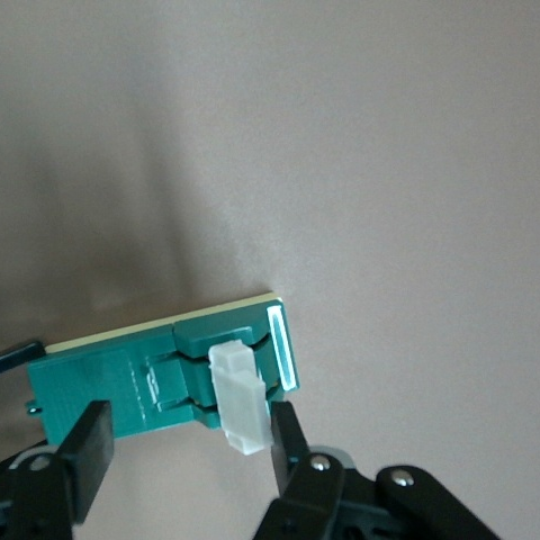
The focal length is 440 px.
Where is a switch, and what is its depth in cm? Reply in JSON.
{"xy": [122, 377], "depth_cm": 19.4}
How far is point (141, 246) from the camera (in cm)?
21.9
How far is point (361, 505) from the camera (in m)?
0.10
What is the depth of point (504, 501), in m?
0.25
